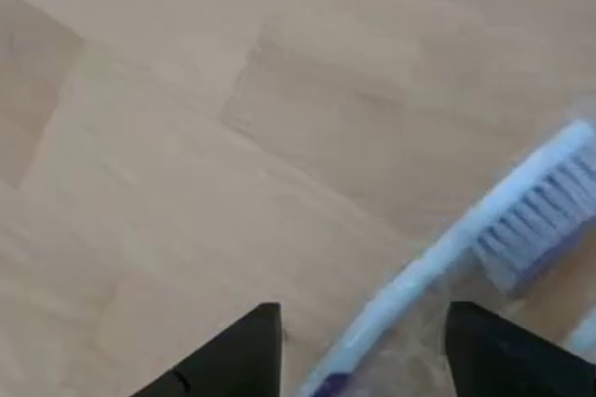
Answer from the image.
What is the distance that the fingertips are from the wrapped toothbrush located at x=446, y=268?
2.0 cm.
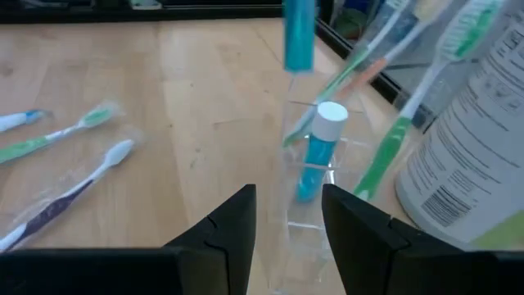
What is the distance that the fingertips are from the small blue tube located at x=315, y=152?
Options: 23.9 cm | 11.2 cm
11.2 cm
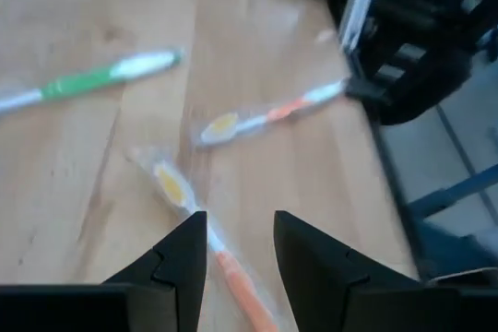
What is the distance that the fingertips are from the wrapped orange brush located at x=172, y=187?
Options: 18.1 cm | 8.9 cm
8.9 cm
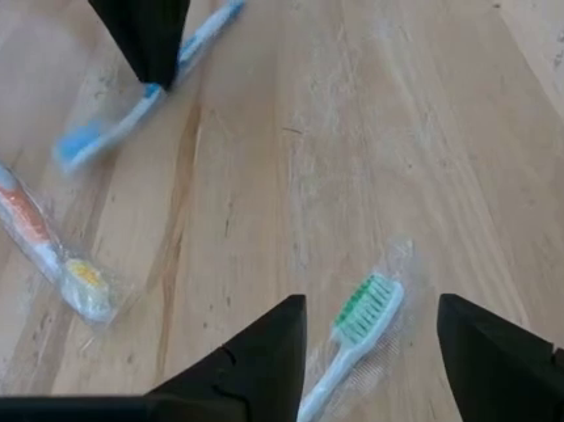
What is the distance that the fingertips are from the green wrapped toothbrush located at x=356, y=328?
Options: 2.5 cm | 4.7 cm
4.7 cm
